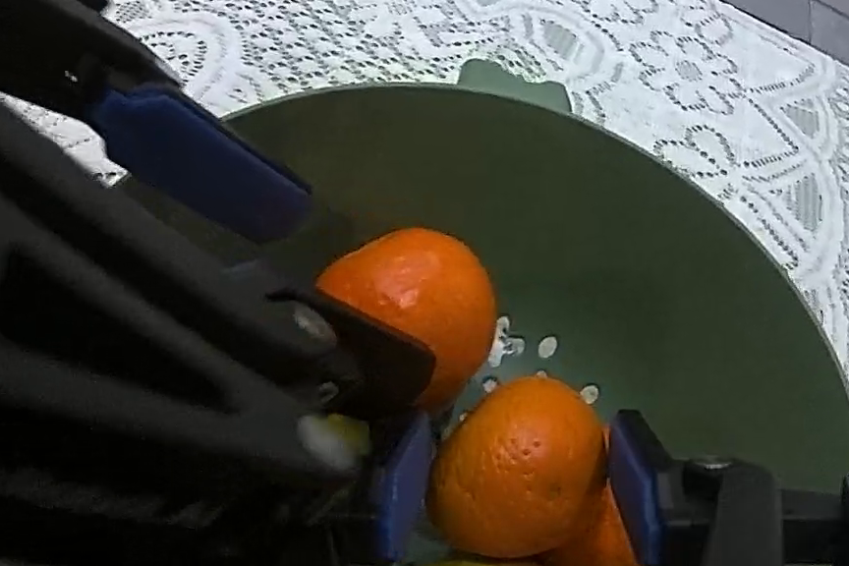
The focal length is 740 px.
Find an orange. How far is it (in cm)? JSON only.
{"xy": [416, 305], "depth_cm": 14.1}
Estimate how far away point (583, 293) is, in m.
0.23
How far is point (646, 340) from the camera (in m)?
0.22
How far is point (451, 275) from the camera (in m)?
0.15
